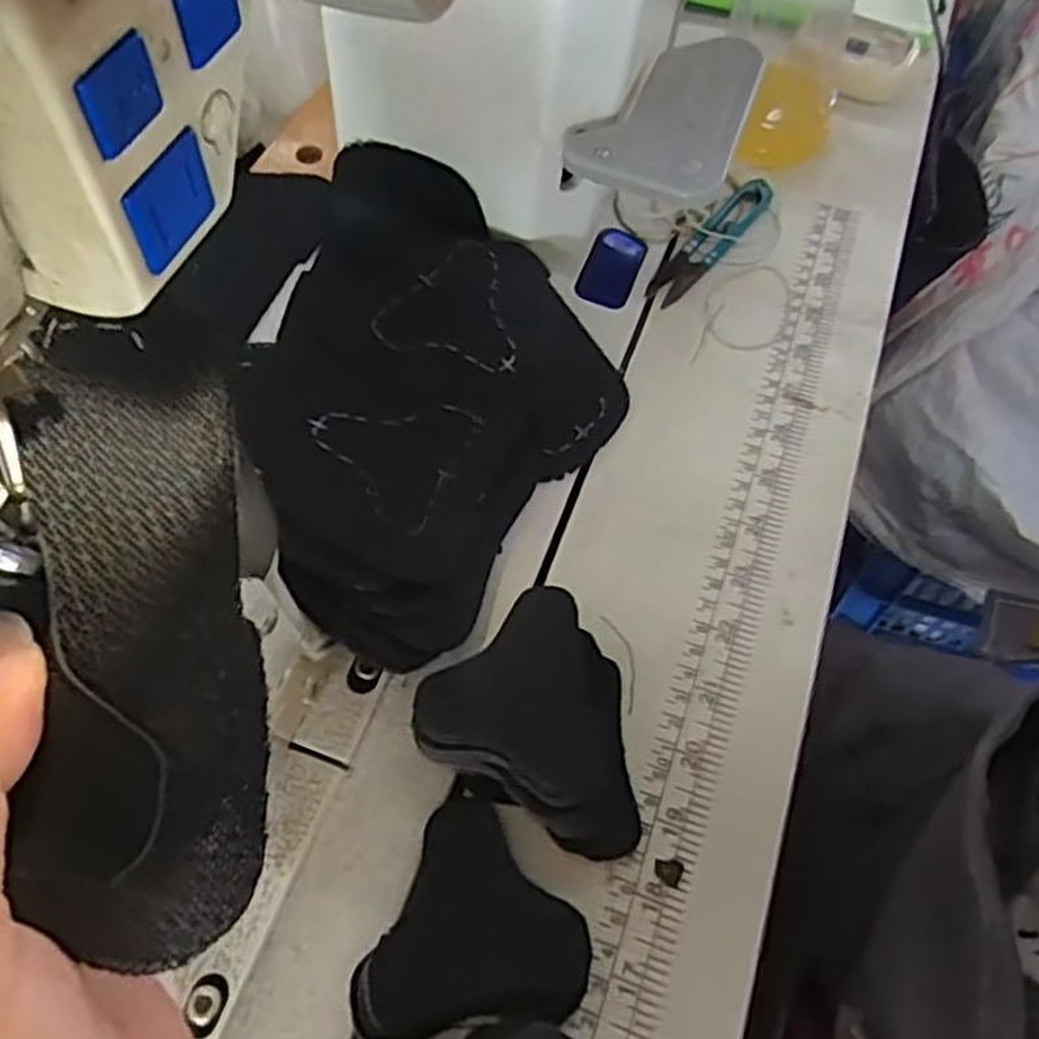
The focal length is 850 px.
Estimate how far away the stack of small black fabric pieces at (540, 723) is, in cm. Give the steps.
Edge pixels: (465, 658), (632, 852)
Physical size ~ 9.5 cm
Size in pixels = sqrt((632 - 465)**2 + (852 - 658)**2) = 256 px
Distance = focal length * physical size / size in pixels = 850 * 9.5 / 256 = 31.5 cm
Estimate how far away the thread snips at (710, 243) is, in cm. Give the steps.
Edge pixels: (649, 299), (767, 182)
Physical size ~ 9.1 cm
Size in pixels = sqrt((767 - 649)**2 + (299 - 182)**2) = 166 px
Distance = focal length * physical size / size in pixels = 850 * 9.1 / 166 = 46.6 cm
